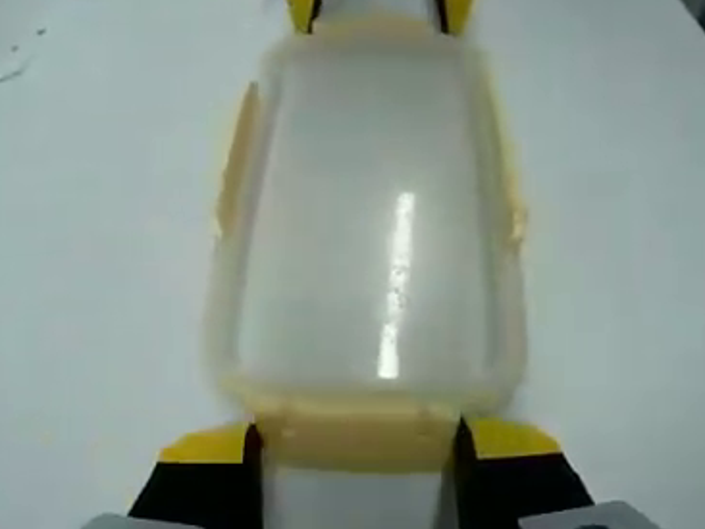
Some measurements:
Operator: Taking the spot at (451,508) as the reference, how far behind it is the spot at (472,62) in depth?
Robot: around 69 millimetres
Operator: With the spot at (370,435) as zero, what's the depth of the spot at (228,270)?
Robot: around 39 millimetres
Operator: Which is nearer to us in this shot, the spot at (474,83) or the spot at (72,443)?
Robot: the spot at (72,443)
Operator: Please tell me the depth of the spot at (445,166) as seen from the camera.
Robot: around 161 millimetres
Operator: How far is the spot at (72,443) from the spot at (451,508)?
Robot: around 149 millimetres
